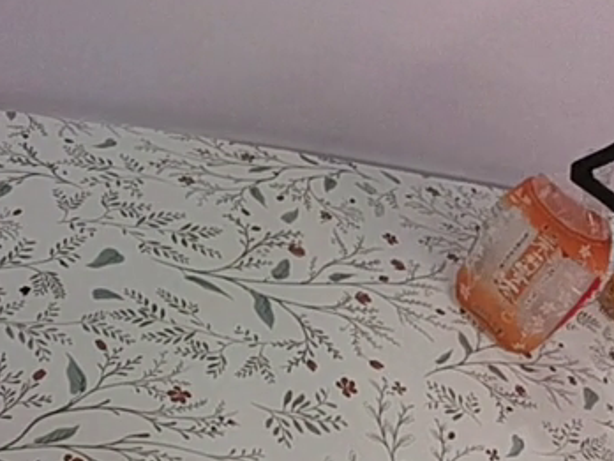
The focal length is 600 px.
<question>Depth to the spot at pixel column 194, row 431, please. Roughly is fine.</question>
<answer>36 cm</answer>
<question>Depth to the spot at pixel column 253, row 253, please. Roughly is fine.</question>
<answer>52 cm</answer>
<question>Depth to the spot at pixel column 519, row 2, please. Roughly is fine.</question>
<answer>66 cm</answer>
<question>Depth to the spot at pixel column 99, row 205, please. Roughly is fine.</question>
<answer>50 cm</answer>
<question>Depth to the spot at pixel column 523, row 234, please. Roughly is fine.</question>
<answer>50 cm</answer>
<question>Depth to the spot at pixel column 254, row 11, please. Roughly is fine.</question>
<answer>59 cm</answer>
